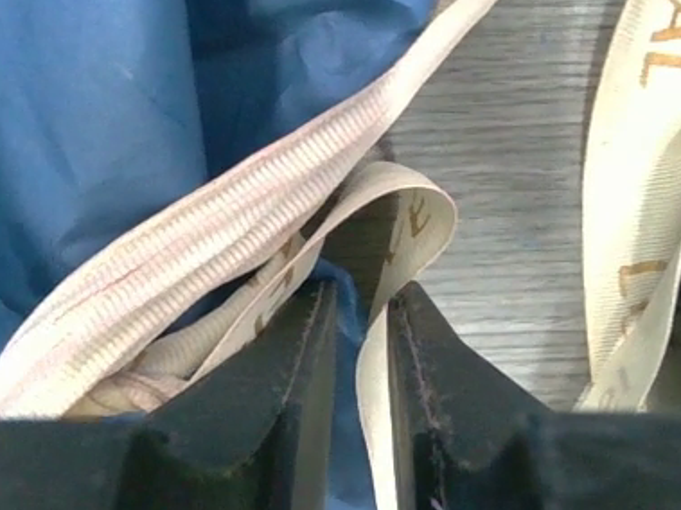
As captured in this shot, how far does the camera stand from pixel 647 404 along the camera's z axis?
0.166 meters

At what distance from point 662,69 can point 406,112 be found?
0.047 metres

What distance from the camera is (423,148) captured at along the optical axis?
6.00 inches

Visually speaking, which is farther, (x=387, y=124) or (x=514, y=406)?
(x=387, y=124)

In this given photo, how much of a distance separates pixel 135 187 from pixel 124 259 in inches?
0.96

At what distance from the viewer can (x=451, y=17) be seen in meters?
0.120

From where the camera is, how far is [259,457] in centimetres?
6.8

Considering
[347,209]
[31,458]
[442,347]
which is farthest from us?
[347,209]

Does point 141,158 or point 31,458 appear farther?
point 141,158

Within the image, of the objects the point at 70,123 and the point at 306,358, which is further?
the point at 70,123

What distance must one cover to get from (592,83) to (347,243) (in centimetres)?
5.6

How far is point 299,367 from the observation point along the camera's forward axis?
10.0 cm

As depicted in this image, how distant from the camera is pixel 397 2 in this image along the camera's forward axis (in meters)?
0.128

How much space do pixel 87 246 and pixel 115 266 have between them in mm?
29

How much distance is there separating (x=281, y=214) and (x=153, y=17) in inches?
1.50

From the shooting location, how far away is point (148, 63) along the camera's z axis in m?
0.124

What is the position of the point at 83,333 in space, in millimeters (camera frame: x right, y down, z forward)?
(-35, 11, 110)

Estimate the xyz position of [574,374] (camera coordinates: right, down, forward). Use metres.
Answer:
(0.052, 0.026, 0.172)

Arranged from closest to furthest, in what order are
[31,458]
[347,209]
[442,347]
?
[31,458] → [442,347] → [347,209]

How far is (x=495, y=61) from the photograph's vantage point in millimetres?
145

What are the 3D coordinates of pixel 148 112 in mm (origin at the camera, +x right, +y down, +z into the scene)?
(-31, -23, 127)

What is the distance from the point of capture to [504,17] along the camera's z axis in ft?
0.465

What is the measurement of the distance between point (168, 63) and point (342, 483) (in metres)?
0.091
